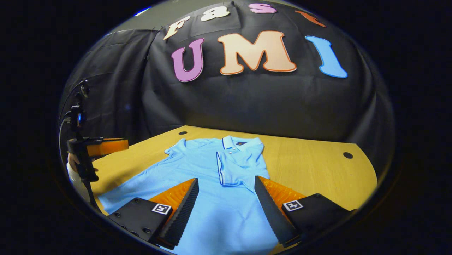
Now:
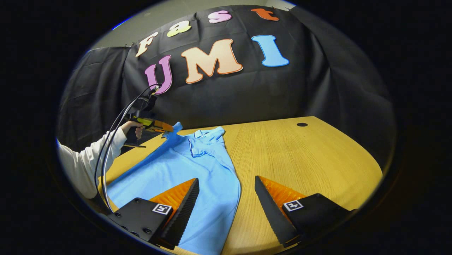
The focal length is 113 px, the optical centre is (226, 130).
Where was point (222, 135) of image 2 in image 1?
[262, 152]
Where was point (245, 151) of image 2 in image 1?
hidden
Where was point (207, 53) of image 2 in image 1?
[252, 42]
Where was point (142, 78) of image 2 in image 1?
[168, 62]
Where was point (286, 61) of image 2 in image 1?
[345, 74]
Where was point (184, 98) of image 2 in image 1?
[216, 92]
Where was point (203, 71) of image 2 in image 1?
[245, 62]
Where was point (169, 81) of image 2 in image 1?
[199, 68]
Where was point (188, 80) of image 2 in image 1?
[223, 71]
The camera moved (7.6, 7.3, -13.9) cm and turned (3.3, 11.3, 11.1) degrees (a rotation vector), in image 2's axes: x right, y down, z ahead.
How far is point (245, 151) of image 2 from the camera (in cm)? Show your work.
Match in image 1: hidden, so can't triangulate
Estimated depth ≈ 34.5 cm
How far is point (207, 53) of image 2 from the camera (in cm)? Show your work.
Match in image 1: (252, 42)
Lens distortion: too large to triangulate
Estimated depth ≈ 55.1 cm
